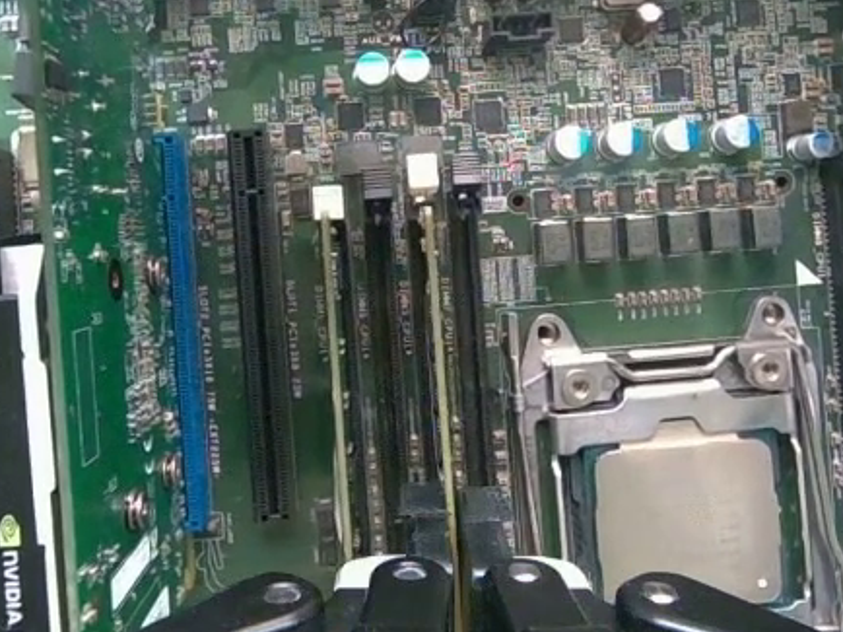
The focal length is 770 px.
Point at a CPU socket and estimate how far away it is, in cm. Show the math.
Location: (688, 494)
Edge pixels: (519, 488), (829, 464)
Span in pixels = sqrt((829 - 519)**2 + (488 - 464)**2) = 311 px
Physical span ~ 7.7 cm
Depth = focal length * physical span / span in pixels = 770 * 7.7 / 311 = 19.1 cm
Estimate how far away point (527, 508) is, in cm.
18.3
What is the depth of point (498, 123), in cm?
18.7
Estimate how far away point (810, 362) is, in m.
0.189
